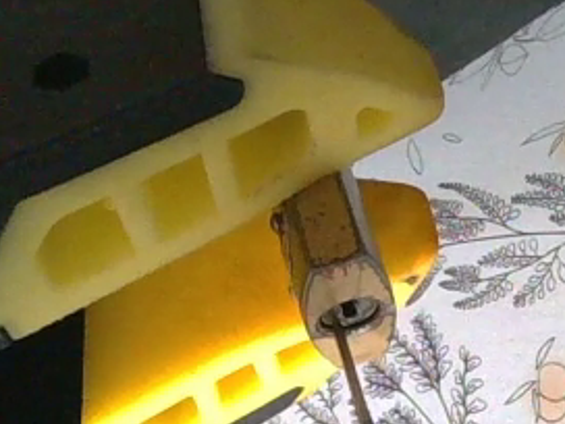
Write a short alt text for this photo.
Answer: Yellow gripper fingers hold a worn, faceted object with a thin rod at its end above a white surface printed with plants.
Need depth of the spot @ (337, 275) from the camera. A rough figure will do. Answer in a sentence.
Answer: The spot @ (337, 275) sits about 98 mm away.
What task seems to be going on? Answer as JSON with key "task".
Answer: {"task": "gripping a faceted object with a thin rod at its end"}
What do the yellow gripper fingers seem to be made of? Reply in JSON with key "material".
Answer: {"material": "plastic or rubber"}
